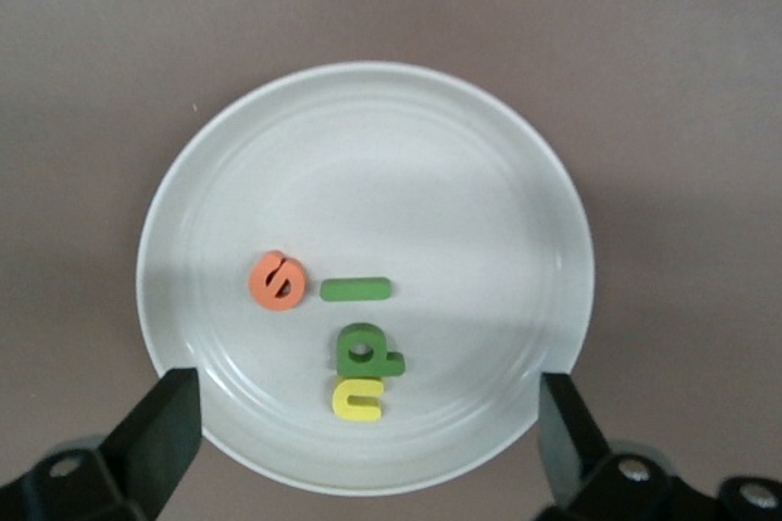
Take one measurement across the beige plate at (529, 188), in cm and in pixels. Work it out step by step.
Actual span ≈ 19.7 cm
Edges: (237, 102), (496, 453)
Apparent span = sqrt((496 - 237)^2 + (453 - 102)^2) = 436 px
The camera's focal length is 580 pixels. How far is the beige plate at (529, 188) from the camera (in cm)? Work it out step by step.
Depth = focal length * actual span / apparent span = 580 * 19.7 / 436 = 26.2 cm
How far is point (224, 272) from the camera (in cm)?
26.4
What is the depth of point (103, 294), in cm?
26.8
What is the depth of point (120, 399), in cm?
27.7
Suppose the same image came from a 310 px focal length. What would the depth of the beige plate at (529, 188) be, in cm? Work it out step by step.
Depth = focal length * actual span / apparent span = 310 * 19.7 / 436 = 14.0 cm
